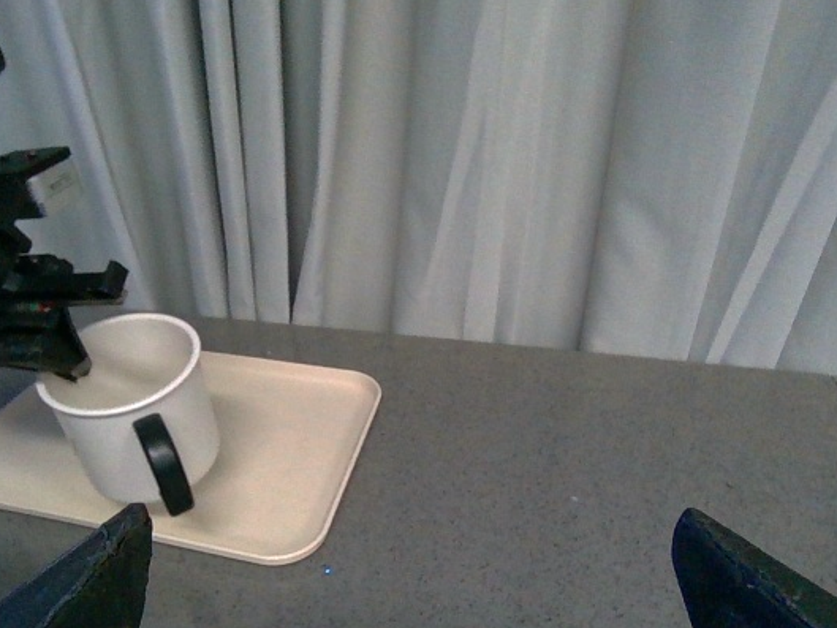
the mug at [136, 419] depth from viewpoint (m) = 0.36
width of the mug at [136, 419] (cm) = 9
